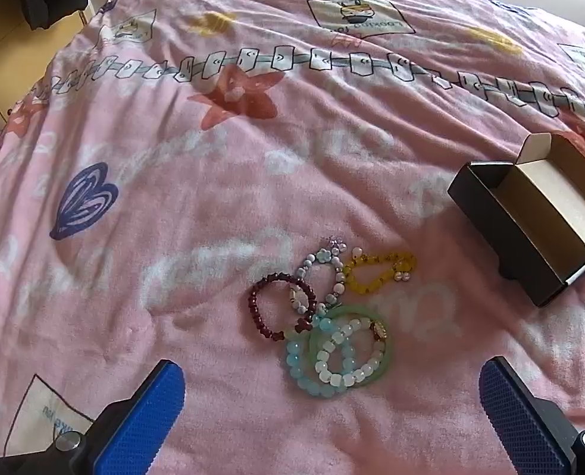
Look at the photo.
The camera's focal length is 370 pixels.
Identify the one closer to the camera: the surface at x=207, y=124 or the surface at x=33, y=372. Tell me briefly.
I'd say the surface at x=33, y=372.
Please report the distance between the lens and the surface at x=419, y=206. Tell me briefly.
The surface at x=419, y=206 sits about 37cm away.
Can you measure the surface at x=365, y=220 to the surface at x=128, y=465? Tell me briefly.
33cm
Which one's nearer, the surface at x=365, y=220 or the surface at x=404, y=355? Tell me briefly.
Looks like the surface at x=404, y=355.
How far into the scene is the surface at x=128, y=465, counting from the camera? Tell me briefly.
I'd estimate 7cm.
Please report the distance between the lens and the surface at x=152, y=346. Tell me briefly.
Its depth is about 32cm.
Can you estimate how far the surface at x=419, y=206 is from the surface at x=207, y=124? Tell me briefly.
They're about 30cm apart.
